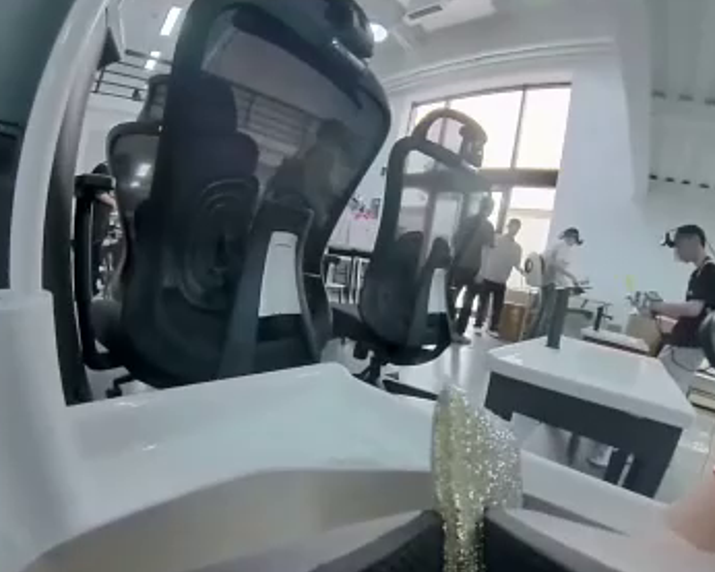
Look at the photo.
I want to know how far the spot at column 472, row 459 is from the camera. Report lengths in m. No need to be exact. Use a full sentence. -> The spot at column 472, row 459 appears at a camera distance of 0.1 metres.
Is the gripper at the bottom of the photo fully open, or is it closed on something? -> Closed on an object
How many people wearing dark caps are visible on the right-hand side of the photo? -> There are two people wearing dark caps on the right-hand side.
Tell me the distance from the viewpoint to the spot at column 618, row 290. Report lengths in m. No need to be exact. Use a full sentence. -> The spot at column 618, row 290 lies at roughly 3.2 metres from the camera.
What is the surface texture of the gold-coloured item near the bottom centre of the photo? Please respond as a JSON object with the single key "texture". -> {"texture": "glittery"}
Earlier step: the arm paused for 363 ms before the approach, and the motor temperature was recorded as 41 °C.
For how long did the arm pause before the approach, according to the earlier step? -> 363 ms
